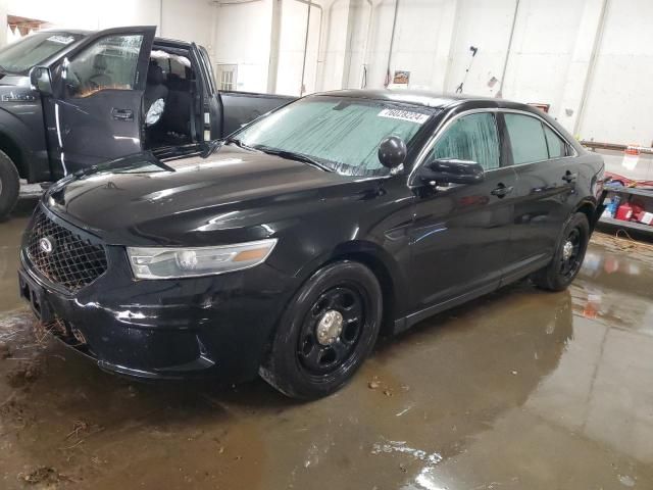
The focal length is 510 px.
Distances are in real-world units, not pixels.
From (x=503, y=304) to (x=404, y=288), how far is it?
1.62 meters

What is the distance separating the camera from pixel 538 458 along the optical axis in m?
2.14

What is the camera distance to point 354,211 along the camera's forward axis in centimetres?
221

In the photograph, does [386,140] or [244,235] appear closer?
[244,235]

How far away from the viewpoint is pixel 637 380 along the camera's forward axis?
2.92 metres

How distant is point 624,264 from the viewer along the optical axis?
17.8 feet

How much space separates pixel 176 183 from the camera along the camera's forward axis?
7.00 ft

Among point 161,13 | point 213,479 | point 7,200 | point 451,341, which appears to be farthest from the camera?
point 161,13

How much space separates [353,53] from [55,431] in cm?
974

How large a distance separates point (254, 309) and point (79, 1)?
34.5ft

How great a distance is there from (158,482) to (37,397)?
76cm

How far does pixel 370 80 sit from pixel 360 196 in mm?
8428

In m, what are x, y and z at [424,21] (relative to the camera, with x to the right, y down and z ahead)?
(1.77, -4.01, 9.17)

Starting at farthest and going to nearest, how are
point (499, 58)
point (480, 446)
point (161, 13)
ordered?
1. point (161, 13)
2. point (499, 58)
3. point (480, 446)

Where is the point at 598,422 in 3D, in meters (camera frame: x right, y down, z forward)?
(1.31, 0.85, 2.46)

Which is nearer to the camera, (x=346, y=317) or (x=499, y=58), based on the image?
(x=346, y=317)

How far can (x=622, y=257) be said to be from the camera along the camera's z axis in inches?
225

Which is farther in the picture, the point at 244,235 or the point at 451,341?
the point at 451,341

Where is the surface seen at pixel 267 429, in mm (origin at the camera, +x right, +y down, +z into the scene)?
(-245, 770, 2131)

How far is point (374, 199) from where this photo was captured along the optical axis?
230 cm

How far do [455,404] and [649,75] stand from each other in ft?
21.3

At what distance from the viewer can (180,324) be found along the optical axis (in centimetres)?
180

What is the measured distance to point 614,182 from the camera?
269 inches
